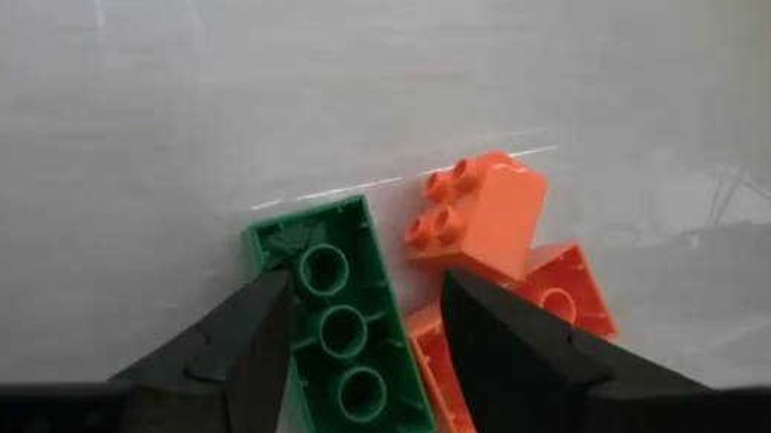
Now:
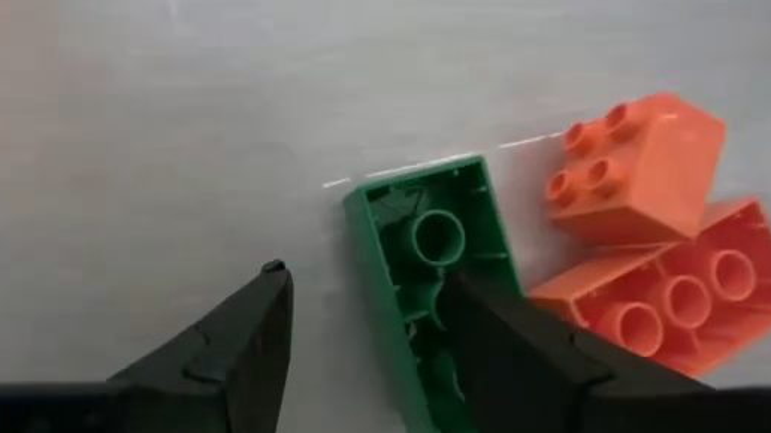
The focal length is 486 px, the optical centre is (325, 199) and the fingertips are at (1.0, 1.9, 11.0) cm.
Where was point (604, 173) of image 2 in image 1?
[446, 222]
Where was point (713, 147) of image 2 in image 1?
[536, 200]
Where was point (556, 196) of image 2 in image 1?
[413, 238]
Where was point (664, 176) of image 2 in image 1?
[493, 226]
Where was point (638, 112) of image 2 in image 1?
[476, 168]
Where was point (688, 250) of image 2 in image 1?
[521, 289]
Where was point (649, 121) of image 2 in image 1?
[483, 177]
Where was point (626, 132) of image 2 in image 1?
[467, 184]
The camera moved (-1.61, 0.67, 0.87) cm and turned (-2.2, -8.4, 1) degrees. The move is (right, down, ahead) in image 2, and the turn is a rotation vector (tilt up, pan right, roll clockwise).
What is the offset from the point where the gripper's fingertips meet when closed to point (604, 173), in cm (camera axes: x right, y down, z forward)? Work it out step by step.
Match in image 1: (446, 222)
Lens distortion: small
With the camera's turn undone = (446, 222) rotated by (2.2, 8.4, -1) degrees = (525, 201)
Disparity in x = 525 - 604 = -79 px
Pixels from centre = 525 - 325 = 200 px
Depth = (focal length * move right - pixels from centre * move ahead) / disparity = (486 * (-1.61) - 200 * 0.87) / (-79) = (-782.46 - 174) / (-79) = -956.46 / (-79) = 12.1 cm
Right of the camera = (x - centre x) * depth / focal length = (604 - 325) * 12.1 / 486 = 6.9 cm
Down from the camera = (y - centre y) * depth / focal length = (173 - 199) * 12.1 / 486 = -0.6 cm
Offset = (right, down, depth) - fingertips = (6.9, -0.6, 12.1) - (1.0, 1.9, 11.0) = (5.9, -2.5, 1.1) cm
If I closed now, would that point be between the fingertips? no
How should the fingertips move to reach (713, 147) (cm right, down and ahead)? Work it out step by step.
Match in image 1: (536, 200)
Lens distortion: small
With the camera's turn undone = (536, 200) rotated by (2.2, 8.4, -1) degrees = (627, 176)
Disparity in x = 627 - 713 = -86 px
Pixels from centre = 627 - 325 = 302 px
Depth = (focal length * move right - pixels from centre * move ahead) / disparity = (486 * (-1.61) - 302 * 0.87) / (-86) = (-782.46 - 262.74) / (-86) = -1045.2 / (-86) = 12.2 cm
Right of the camera = (x - centre x) * depth / focal length = (713 - 325) * 12.2 / 486 = 9.7 cm
Down from the camera = (y - centre y) * depth / focal length = (147 - 199) * 12.2 / 486 = -1.3 cm
Offset = (right, down, depth) - fingertips = (9.7, -1.3, 12.2) - (1.0, 1.9, 11.0) = (8.7, -3.2, 1.2) cm
If I closed now, would that point be between the fingertips? no
